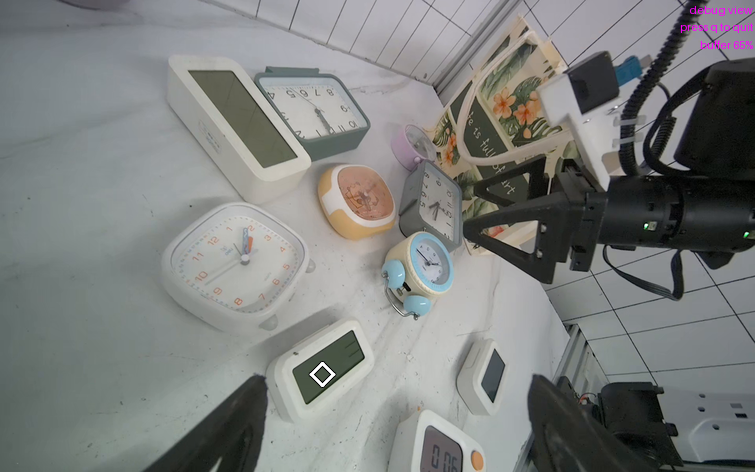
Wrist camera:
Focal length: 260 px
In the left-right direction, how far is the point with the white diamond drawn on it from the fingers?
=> 5.8 cm to the left.
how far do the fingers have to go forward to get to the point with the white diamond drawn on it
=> About 8.9 cm.
